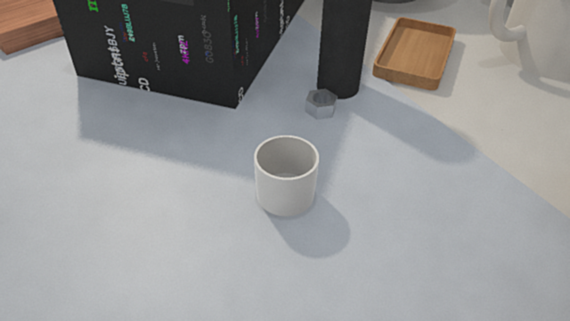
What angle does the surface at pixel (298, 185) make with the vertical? 1 deg
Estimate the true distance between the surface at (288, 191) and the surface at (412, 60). 188 mm
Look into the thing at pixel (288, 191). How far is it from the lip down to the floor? 27 mm
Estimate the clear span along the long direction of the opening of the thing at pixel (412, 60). 81 mm
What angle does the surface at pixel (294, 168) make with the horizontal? 87 deg
